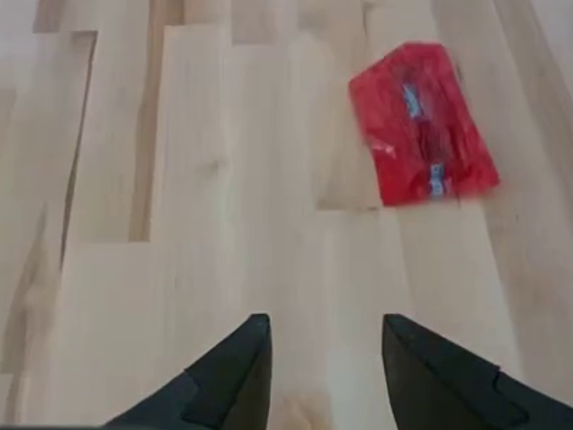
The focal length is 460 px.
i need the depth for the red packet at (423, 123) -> 25.7 cm
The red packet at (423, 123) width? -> 6.2 cm
